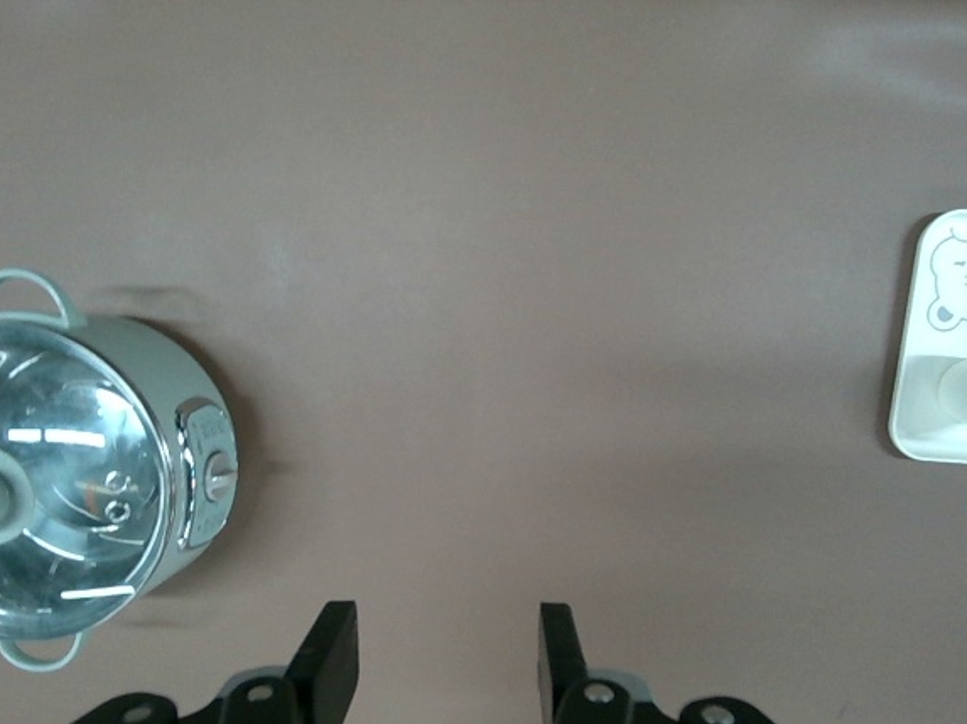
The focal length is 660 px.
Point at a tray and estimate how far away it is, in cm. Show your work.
Pixel: (954, 338)
Edges: (955, 211), (955, 461)
Size in the image = 461 - 211 = 250 px
Real size: about 22.2 cm
Depth = focal length * real size / size in the image = 660 * 22.2 / 250 = 58.6 cm
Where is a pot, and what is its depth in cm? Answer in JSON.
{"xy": [68, 464], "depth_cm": 54.4}
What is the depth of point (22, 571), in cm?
52.5
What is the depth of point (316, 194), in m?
0.579
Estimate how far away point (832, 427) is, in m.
0.597
